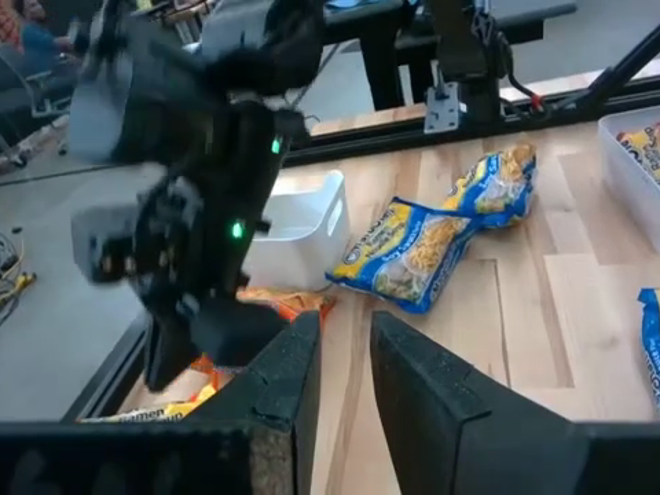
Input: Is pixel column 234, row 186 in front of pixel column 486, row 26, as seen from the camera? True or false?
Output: true
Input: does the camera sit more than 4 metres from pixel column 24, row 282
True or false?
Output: false
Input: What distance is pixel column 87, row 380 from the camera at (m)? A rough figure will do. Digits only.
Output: 1.7
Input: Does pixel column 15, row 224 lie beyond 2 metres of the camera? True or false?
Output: true
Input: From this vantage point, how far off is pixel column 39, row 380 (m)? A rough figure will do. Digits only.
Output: 1.8
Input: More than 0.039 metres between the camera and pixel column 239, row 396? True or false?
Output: true
